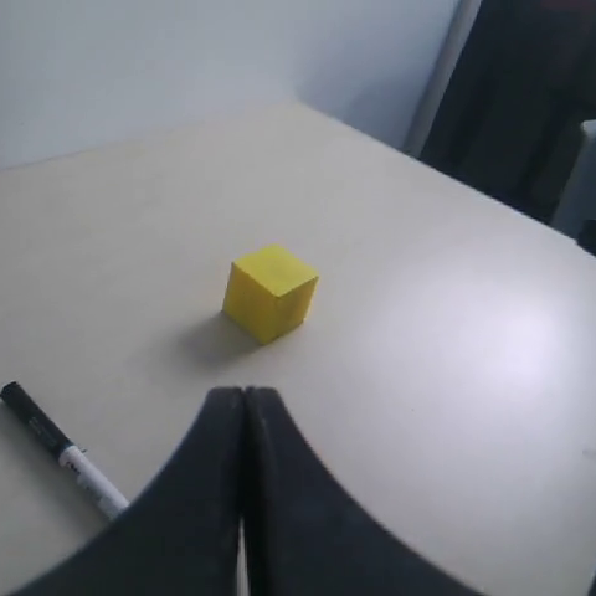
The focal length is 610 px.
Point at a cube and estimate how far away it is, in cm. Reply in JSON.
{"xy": [270, 292], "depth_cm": 53.4}
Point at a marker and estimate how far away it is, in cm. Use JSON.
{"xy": [61, 448], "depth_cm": 42.8}
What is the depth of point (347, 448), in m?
0.483
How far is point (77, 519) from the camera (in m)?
0.400
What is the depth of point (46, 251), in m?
0.616
